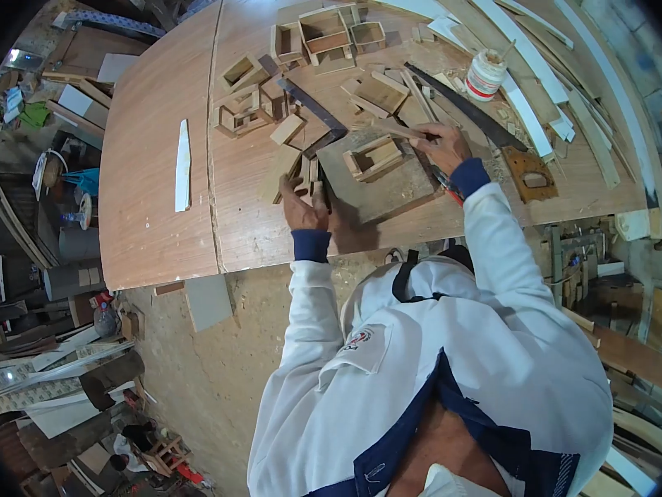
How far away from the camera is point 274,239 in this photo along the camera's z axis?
593 mm

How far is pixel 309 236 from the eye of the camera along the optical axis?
1.426 feet

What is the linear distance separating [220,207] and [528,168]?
769mm

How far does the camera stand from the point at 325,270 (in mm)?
442

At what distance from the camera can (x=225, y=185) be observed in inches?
24.79

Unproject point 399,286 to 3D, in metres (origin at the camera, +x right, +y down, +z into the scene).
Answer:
(0.113, 0.063, 0.407)

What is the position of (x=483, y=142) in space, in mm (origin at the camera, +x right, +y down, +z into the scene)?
(337, -240, 457)

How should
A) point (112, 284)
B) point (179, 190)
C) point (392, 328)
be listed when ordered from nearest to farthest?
point (392, 328), point (179, 190), point (112, 284)

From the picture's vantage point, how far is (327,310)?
43.7 centimetres

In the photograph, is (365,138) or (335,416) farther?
(365,138)

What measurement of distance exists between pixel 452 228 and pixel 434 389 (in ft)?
1.322

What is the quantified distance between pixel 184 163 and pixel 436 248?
1.172 m

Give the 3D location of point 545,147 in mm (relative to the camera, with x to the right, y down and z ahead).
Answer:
(491, -240, 395)

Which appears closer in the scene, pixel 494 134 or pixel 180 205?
pixel 494 134

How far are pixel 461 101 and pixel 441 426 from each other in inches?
24.06

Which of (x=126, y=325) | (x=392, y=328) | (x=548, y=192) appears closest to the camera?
(x=392, y=328)

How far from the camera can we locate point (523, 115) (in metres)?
0.401

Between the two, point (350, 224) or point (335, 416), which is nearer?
point (335, 416)

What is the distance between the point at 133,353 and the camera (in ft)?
6.283

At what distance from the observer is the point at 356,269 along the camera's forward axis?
1342 mm

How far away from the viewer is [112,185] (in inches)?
31.52

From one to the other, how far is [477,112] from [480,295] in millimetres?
415

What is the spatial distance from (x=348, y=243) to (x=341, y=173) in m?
0.152
